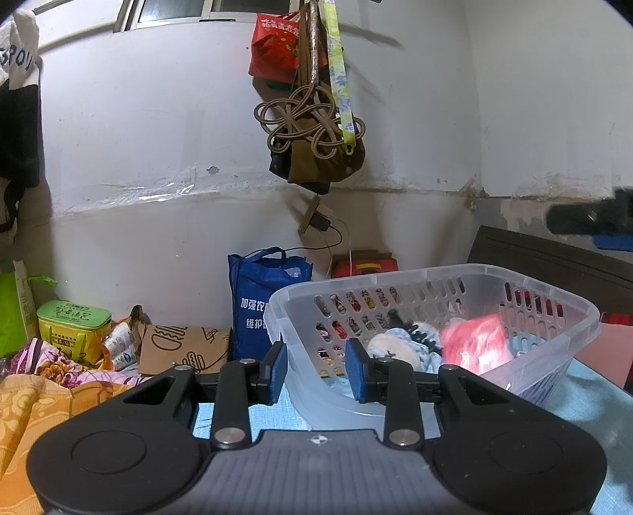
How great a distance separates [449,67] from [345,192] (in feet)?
2.813

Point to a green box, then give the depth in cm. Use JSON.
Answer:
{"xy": [73, 329], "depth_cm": 67.2}

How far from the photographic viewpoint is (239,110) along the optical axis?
83.1 centimetres

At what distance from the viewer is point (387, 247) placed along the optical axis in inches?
45.02

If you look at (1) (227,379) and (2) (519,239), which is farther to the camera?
(2) (519,239)

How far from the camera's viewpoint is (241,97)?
81.9cm

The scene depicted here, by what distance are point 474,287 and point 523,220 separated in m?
1.021

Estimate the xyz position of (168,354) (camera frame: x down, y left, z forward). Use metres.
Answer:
(0.236, 0.481, 0.849)

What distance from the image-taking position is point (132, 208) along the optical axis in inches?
31.48

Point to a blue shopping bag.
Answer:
[269, 301]

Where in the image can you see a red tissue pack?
(475,345)

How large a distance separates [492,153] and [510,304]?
120.8 centimetres

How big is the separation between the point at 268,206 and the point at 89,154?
67.4 centimetres

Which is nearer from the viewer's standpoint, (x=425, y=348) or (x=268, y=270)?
(x=425, y=348)

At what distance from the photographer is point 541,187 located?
2.927 ft

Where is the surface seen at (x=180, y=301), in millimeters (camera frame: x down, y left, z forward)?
(68, 468, 932)

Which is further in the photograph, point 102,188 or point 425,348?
point 102,188

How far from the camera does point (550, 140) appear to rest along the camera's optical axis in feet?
2.595

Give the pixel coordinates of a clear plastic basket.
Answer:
(554, 293)

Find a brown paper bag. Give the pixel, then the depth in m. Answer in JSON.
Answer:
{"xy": [182, 349], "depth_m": 0.877}

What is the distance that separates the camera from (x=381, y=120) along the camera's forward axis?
99.5cm

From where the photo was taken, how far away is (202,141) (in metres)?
0.824
